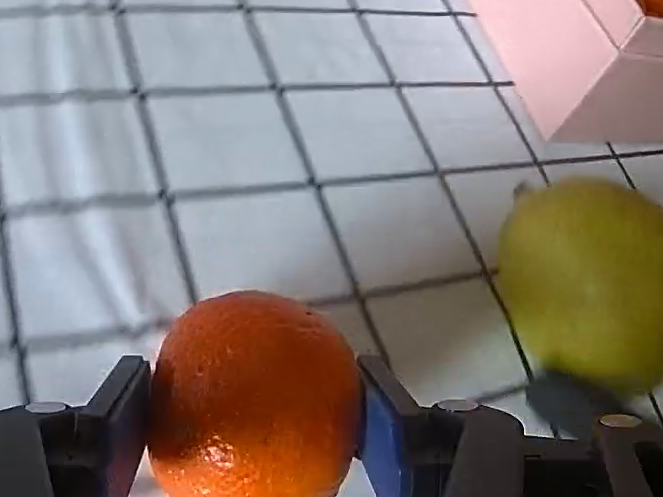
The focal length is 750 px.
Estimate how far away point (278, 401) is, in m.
0.123
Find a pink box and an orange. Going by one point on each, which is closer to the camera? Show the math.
Pink box: pixel (600, 72), depth ≈ 24.0 cm
Orange: pixel (255, 410), depth ≈ 12.2 cm
Depths: 12.2 < 24.0
Closer to the camera: orange
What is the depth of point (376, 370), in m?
0.131
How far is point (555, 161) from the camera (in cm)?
26.7
